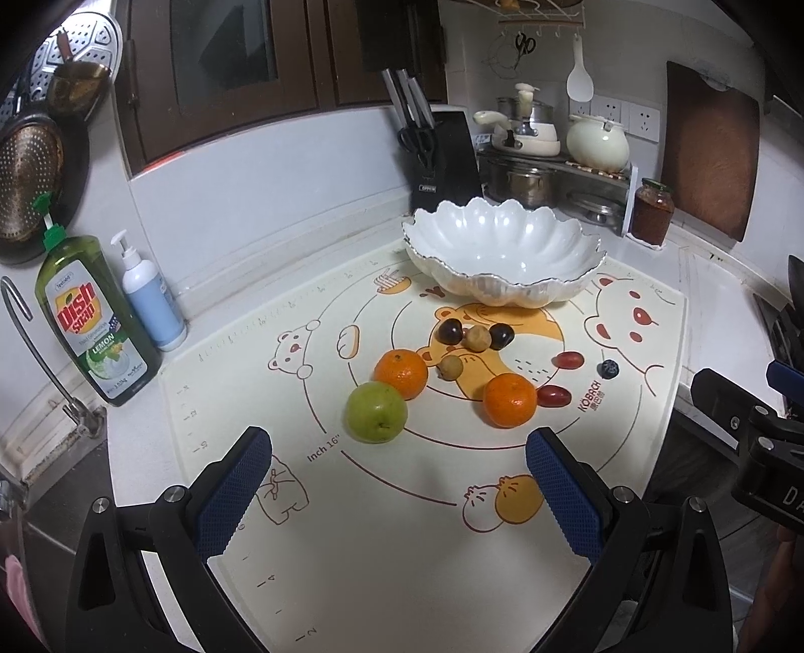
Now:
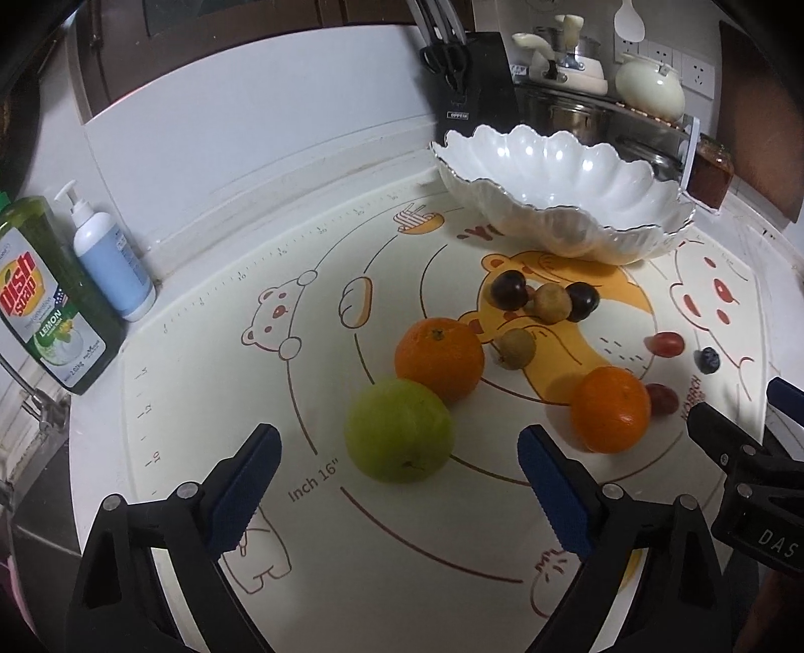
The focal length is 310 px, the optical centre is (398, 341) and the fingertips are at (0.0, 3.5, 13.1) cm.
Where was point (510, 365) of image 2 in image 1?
[447, 378]
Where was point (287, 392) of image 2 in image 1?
[304, 398]
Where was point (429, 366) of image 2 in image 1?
[392, 376]
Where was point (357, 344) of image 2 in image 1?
[349, 369]
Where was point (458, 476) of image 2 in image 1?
[409, 440]
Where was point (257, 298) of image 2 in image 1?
[276, 338]
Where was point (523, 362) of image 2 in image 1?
[454, 376]
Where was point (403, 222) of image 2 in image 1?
[381, 284]
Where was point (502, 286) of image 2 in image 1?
[445, 329]
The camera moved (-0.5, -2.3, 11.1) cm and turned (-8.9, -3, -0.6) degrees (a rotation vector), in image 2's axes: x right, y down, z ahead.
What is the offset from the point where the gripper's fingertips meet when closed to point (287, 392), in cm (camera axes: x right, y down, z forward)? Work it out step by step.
In image 1: (304, 398)
Lens distortion: small
With the camera's turn undone = (304, 398) rotated by (8.9, 3, 0.6) degrees = (322, 348)
Disparity in y = 348 - 392 = -44 px
Pixels from centre = 348 - 341 = 7 px
Depth = (focal length · move down - pixels from centre · move ahead) / disparity = (310 · (-2.3) - 7 · 11.1) / (-44) = (-713 - 77.7) / (-44) = -790.7 / (-44) = 18.0 cm
Right of the camera ≈ -6.8 cm
Down from the camera ≈ 3.1 cm
Offset = (right, down, depth) - fingertips = (-6.8, 3.1, 18.0) - (0.0, 3.5, 13.1) = (-6.8, -0.4, 4.9) cm
Would the fingertips close on that exact spot? no
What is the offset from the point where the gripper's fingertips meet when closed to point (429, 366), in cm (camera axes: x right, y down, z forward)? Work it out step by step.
In image 1: (392, 376)
Lens distortion: small
With the camera's turn undone = (392, 376) rotated by (8.9, 3, 0.6) degrees = (408, 328)
Disparity in y = 328 - 366 = -38 px
Pixels from centre = 328 - 341 = -13 px
Depth = (focal length · move down - pixels from centre · move ahead) / disparity = (310 · (-2.3) - (-13) · 11.1) / (-38) = (-713 - (-144.3)) / (-38) = -568.7 / (-38) = 15.0 cm
Right of the camera = (x - centre x) · depth / focal length = (429 - 398) · 15.0 / 310 = 1.5 cm
Down from the camera = (y - centre y) · depth / focal length = (366 - 341) · 15.0 / 310 = 1.2 cm
Offset = (right, down, depth) - fingertips = (1.5, 1.2, 15.0) - (0.0, 3.5, 13.1) = (1.5, -2.3, 1.9) cm
Would the fingertips close on that exact spot? no
